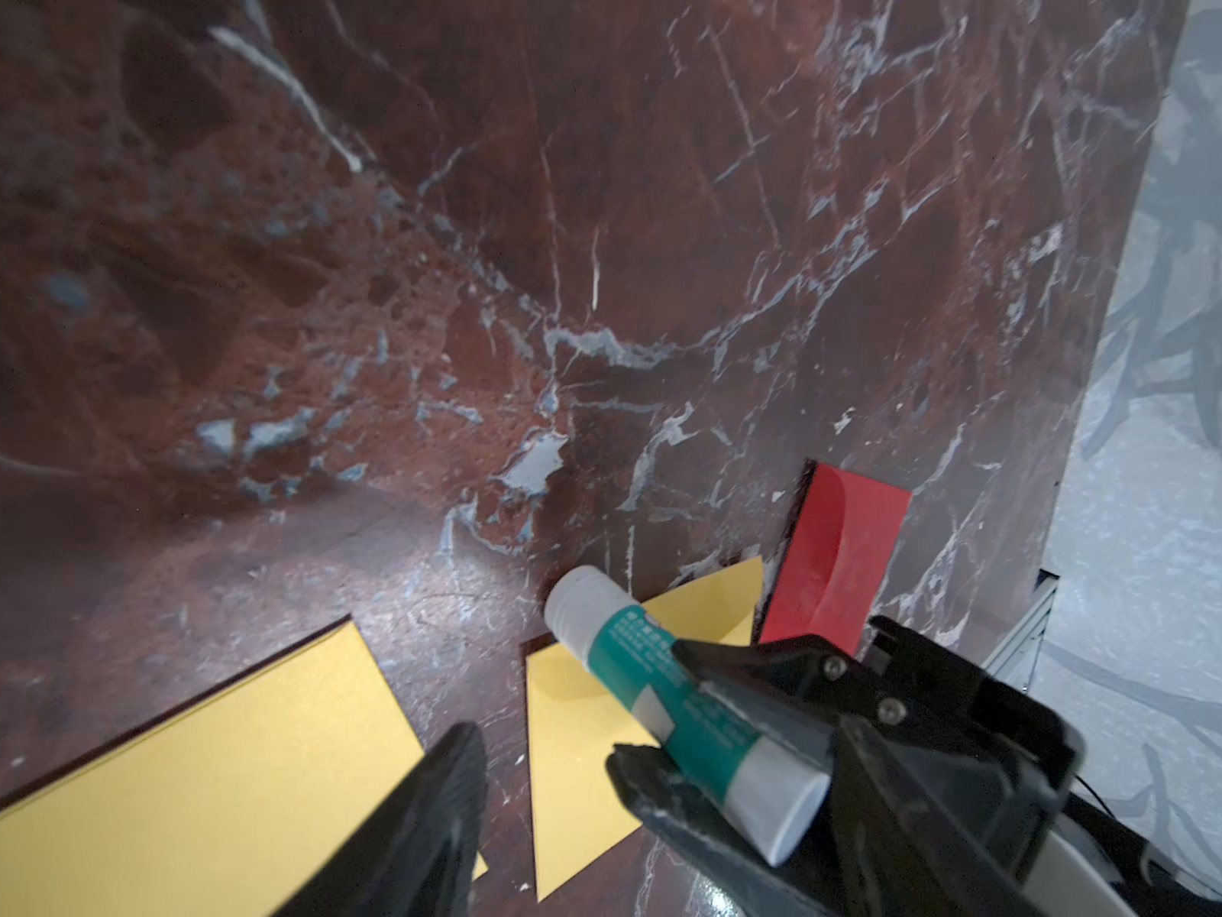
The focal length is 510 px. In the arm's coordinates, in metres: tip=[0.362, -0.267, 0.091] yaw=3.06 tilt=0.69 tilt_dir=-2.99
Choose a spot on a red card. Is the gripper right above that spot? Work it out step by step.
Red card: at (833, 556)
Where the gripper would land: (495, 571)
Error right in the picture ≈ 0.166 m
Error up in the picture ≈ -0.049 m, ignoring height (the point only appears above the landing spot because of the viewpoint)
Picture right, in the arm's axes = (cos(yaw), sin(yaw)) = (cos(3.06), sin(3.06)) = (-0.997, 0.082)
Picture up, in the arm's axes = (-sin(yaw), cos(yaw)) = (-0.082, -0.997)
Move = error right · picture right + error up · picture up = 0.166 · (-0.997, 0.082) + (-0.049) · (-0.082, -0.997) = (-0.161, 0.062) m
Goal = tip + move = (0.362, -0.267) + (-0.161, 0.062) = (0.201, -0.205) m
Length of the move = √((-0.161)² + 0.062²) = 0.173 m
Lined up (within 0.02 m)? 0.173 ≥ 0.02, so no
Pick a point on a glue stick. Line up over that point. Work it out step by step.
Glue stick: at (670, 691)
Where the gripper would land: (495, 571)
Error right in the picture ≈ 0.022 m
Error up in the picture ≈ -0.016 m
Picture right, in the arm's axes = (cos(yaw), sin(yaw)) = (cos(3.06), sin(3.06)) = (-0.997, 0.082)
Picture up, in the arm's axes = (-sin(yaw), cos(yaw)) = (-0.082, -0.997)
Move = error right · picture right + error up · picture up = 0.022 · (-0.997, 0.082) + (-0.016) · (-0.082, -0.997) = (-0.021, 0.018) m
Goal = tip + move = (0.362, -0.267) + (-0.021, 0.018) = (0.341, -0.249) m
Length of the move = √((-0.021)² + 0.018²) = 0.028 m
Lined up to begin with (within 0.02 m)? 0.028 ≥ 0.02, so no
